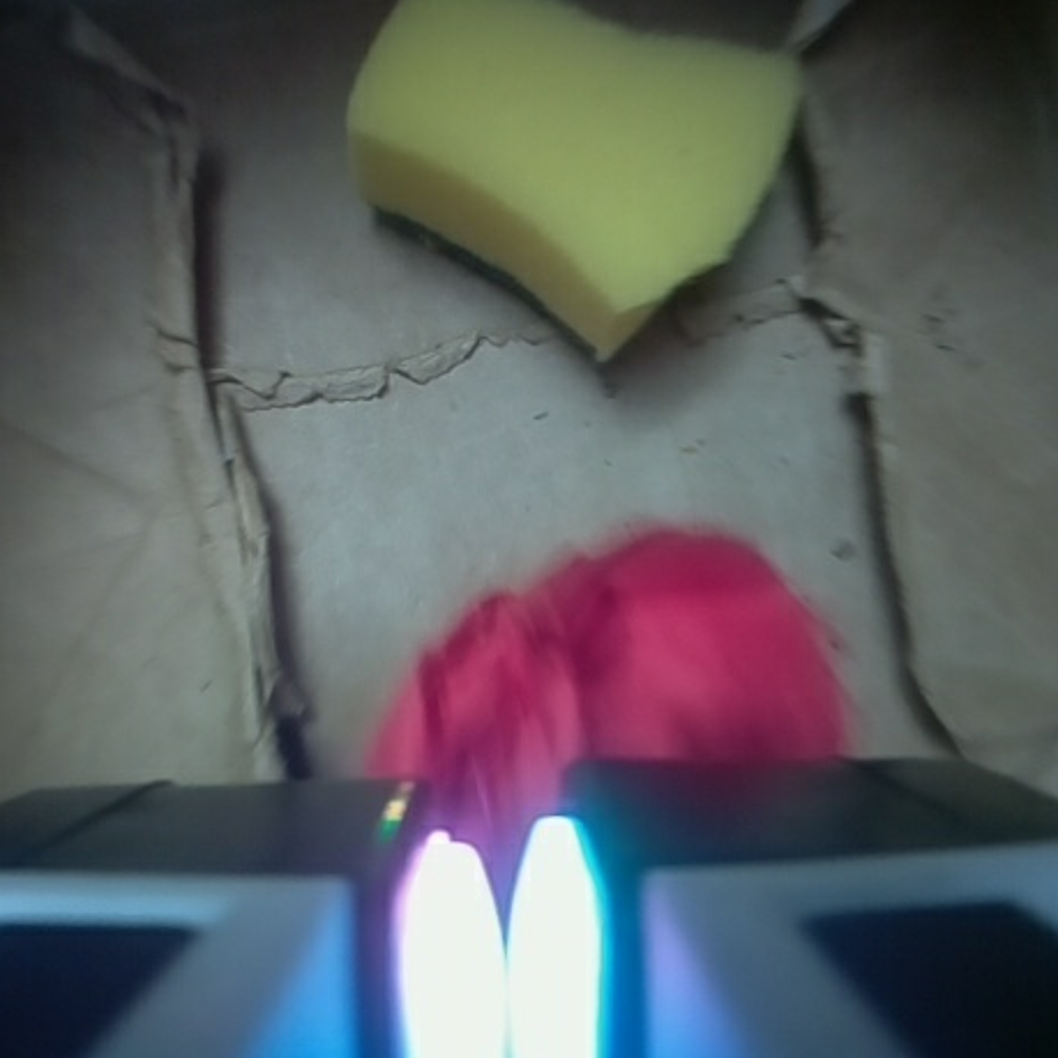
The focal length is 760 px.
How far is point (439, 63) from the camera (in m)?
0.093
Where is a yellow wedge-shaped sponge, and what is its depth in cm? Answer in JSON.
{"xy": [595, 155], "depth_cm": 9.5}
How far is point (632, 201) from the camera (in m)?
0.096
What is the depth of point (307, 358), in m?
0.118
